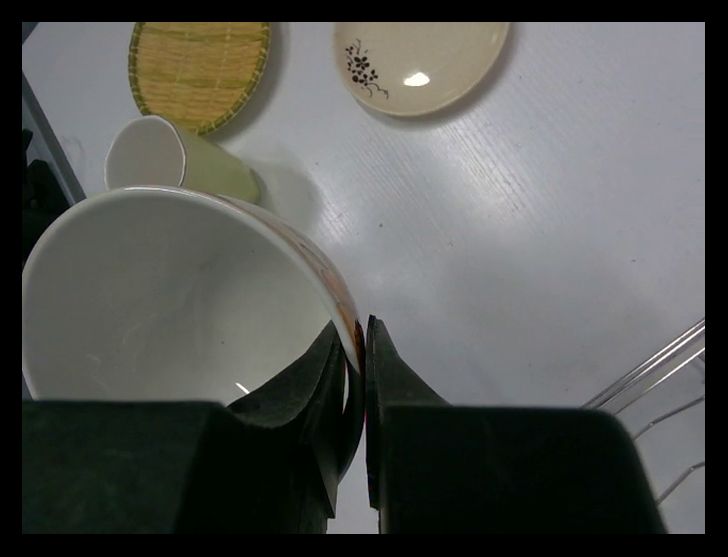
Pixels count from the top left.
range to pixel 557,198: 12.7 inches
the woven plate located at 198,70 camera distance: 17.1 inches
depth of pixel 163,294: 6.6 inches
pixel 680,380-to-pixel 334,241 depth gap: 3.8 inches
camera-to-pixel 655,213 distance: 11.8 inches
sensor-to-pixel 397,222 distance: 14.5 inches
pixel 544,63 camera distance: 12.8 inches
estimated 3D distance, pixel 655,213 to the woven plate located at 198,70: 17.4 inches
